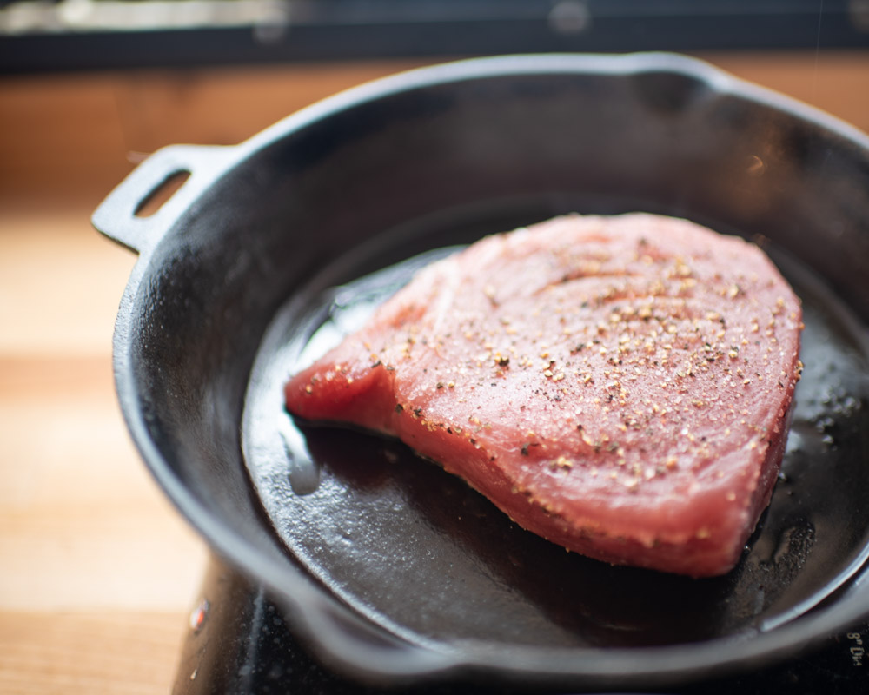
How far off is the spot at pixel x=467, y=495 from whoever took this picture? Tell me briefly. 12.6 inches, roughly.
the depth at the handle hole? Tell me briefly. It's 17.4 inches away.
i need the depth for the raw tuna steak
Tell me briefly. The camera is 12.3 inches from the raw tuna steak.
